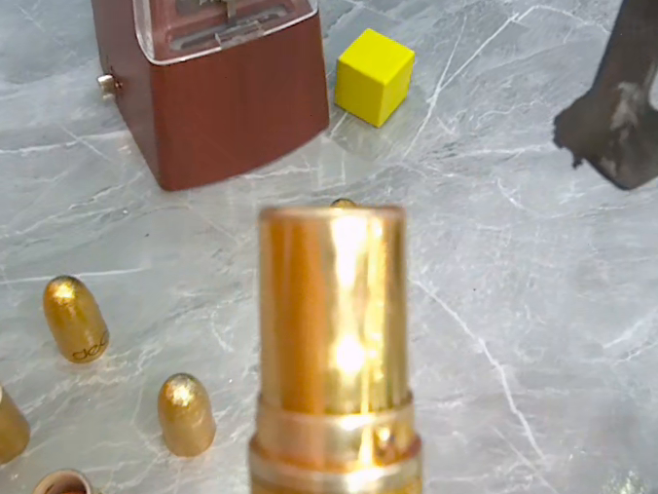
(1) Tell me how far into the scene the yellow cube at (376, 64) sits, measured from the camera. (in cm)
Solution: 32.7
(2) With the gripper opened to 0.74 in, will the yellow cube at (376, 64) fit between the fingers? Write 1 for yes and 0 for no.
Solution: 0
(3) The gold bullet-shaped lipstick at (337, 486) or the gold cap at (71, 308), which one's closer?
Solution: gold bullet-shaped lipstick
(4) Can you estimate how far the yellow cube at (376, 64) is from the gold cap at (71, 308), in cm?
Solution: 17.9
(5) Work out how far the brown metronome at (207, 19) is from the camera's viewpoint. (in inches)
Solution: 10.6
